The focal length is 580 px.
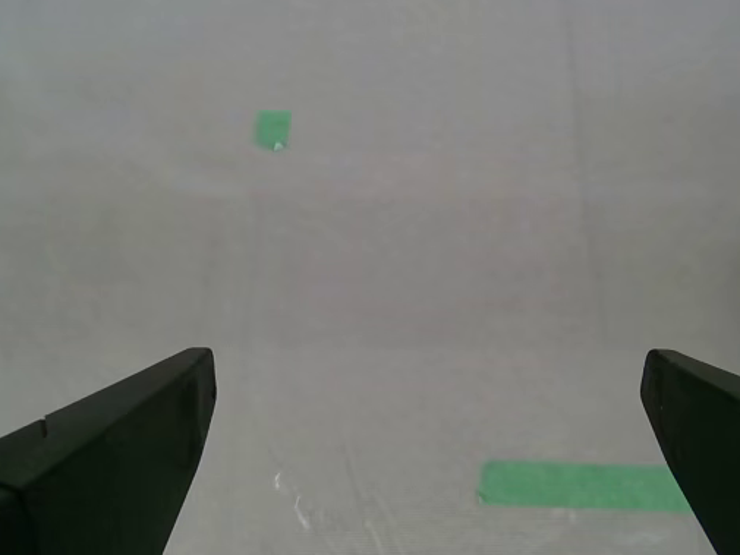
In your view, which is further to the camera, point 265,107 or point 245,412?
point 265,107

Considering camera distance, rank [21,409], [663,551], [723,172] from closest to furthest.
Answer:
[663,551] < [21,409] < [723,172]

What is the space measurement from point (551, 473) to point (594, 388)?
0.148 feet

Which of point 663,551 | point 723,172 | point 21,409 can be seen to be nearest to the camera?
point 663,551

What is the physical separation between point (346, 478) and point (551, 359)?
111 mm

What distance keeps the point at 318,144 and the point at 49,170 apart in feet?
0.49

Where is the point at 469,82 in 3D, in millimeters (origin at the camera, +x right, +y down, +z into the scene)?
(58, -114, 336)

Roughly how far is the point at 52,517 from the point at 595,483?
24.2 centimetres

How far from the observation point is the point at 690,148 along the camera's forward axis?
12.51 inches

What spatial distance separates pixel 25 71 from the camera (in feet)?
1.13

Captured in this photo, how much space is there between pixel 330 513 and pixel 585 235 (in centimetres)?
18.6

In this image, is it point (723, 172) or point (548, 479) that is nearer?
point (548, 479)

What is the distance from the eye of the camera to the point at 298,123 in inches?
12.85

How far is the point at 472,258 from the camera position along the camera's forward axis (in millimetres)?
293

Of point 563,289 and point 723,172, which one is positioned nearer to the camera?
point 563,289

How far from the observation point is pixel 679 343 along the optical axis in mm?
276

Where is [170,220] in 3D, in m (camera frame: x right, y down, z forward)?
(-0.105, -0.030, 0.304)

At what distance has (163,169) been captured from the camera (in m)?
0.32

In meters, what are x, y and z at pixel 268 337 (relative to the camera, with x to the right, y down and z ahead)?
(-0.049, 0.029, 0.279)

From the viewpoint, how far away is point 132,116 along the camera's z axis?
331mm

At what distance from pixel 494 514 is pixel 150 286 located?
0.20m

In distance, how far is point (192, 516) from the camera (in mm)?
249

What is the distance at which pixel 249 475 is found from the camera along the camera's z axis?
25.5 centimetres
